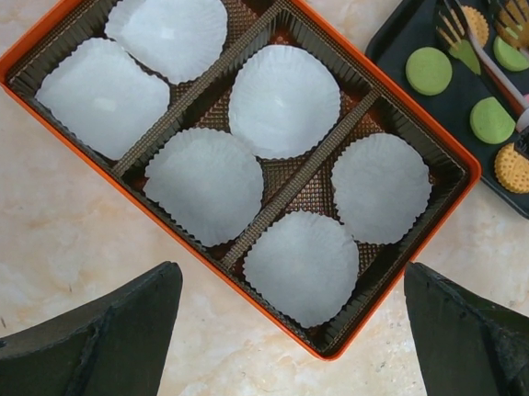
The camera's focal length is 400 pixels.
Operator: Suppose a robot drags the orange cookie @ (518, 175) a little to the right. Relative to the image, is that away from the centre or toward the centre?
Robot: Away from the centre
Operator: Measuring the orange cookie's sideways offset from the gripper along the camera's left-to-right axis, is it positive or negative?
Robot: Positive
